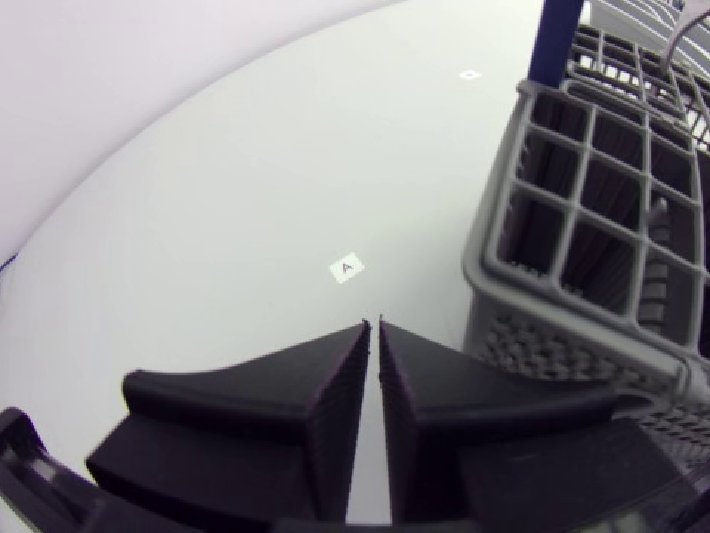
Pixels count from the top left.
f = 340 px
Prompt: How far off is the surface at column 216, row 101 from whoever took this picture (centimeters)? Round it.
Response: 36 cm.

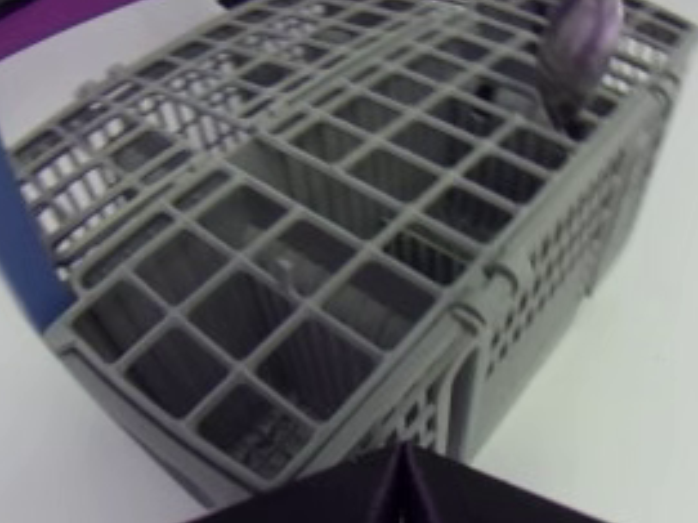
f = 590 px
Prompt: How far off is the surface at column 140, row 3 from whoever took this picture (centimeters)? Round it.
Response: 56 cm.

